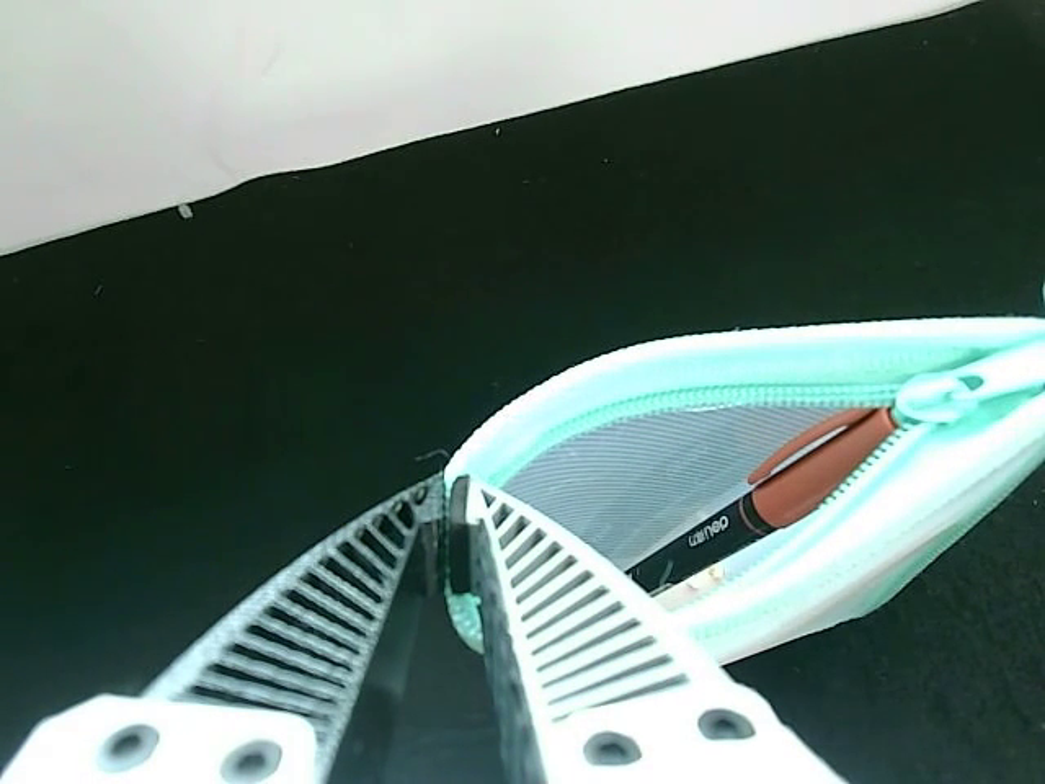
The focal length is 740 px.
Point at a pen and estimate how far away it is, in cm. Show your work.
Location: (792, 489)
Endpoints: (748, 480), (786, 527)
Apparent size = sqrt((786 - 748)**2 + (527 - 480)**2) = 60 px
Physical size ~ 1.3 cm
Depth = focal length * physical size / apparent size = 740 * 1.3 / 60 = 16.0 cm
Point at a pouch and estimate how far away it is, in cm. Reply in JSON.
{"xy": [647, 436], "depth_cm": 16.2}
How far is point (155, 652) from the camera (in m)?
0.260
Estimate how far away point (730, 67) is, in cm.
25.8
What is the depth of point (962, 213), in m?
0.249
